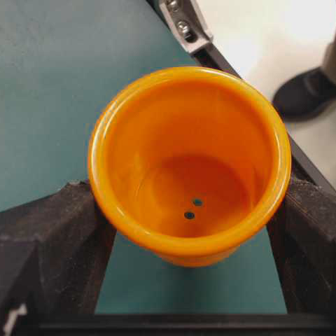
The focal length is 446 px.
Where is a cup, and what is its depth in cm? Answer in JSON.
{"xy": [190, 163], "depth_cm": 16.3}
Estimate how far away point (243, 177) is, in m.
0.156
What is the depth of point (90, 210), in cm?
11.7
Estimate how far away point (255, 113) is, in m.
0.129
